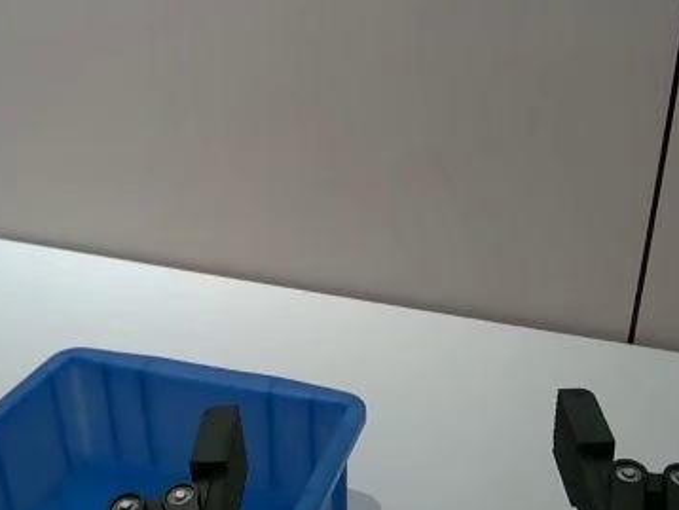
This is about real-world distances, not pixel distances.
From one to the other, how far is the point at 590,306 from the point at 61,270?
44.4 cm

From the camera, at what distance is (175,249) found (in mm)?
672

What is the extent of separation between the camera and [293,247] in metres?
0.633

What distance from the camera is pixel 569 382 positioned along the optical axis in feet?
1.670

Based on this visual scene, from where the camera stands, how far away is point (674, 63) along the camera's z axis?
1.577ft

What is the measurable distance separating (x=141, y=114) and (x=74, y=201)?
4.61 inches

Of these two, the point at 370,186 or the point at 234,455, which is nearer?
the point at 234,455

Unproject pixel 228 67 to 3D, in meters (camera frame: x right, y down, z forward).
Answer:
(-0.087, -0.148, 0.587)

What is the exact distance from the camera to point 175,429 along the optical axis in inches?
16.45

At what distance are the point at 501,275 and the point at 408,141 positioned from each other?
129 mm

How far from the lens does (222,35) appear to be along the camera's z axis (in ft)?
1.896

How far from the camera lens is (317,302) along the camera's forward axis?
0.609m

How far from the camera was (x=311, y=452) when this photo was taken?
39.5 centimetres

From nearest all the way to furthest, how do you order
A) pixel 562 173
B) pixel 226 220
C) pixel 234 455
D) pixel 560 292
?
pixel 234 455
pixel 562 173
pixel 560 292
pixel 226 220

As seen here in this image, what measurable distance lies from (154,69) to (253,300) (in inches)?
8.04

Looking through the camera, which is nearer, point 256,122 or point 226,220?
point 256,122

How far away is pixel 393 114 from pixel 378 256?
4.70 inches

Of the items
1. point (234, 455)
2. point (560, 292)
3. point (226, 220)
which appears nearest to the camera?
point (234, 455)

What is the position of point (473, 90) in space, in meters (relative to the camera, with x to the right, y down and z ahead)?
(0.097, -0.119, 0.532)

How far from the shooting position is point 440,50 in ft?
1.733

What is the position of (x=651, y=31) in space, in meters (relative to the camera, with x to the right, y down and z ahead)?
(0.206, -0.148, 0.477)

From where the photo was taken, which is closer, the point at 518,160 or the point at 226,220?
the point at 518,160

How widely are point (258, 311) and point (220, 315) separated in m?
0.030
